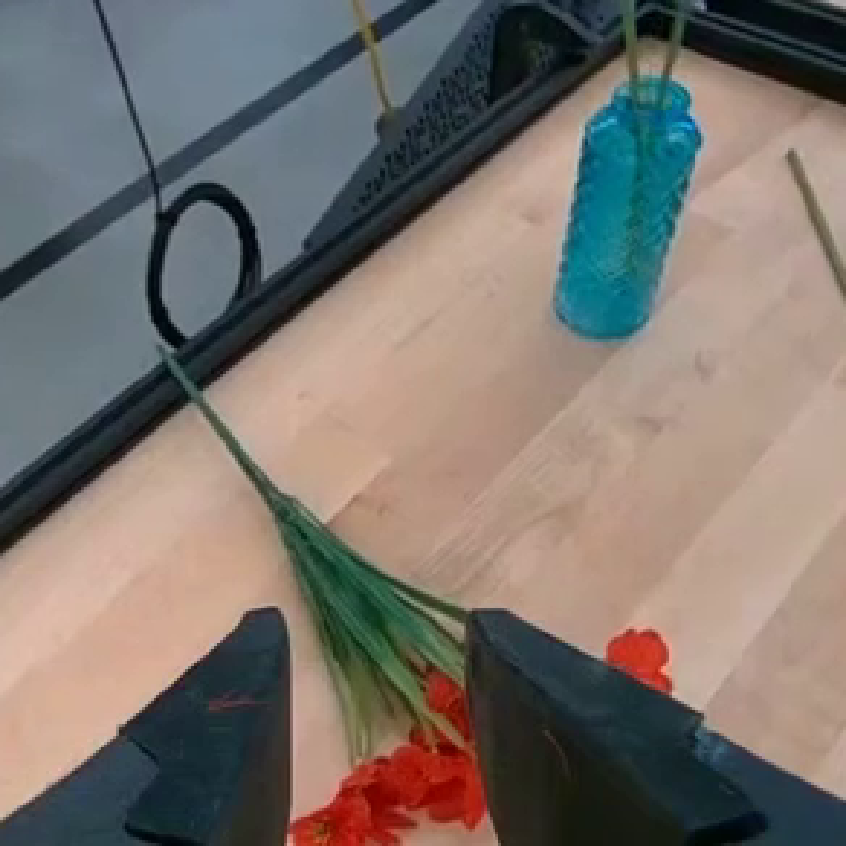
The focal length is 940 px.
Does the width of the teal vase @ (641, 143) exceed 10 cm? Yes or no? No.
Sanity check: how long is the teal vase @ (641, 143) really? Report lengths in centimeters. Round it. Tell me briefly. Maybe 14 cm.
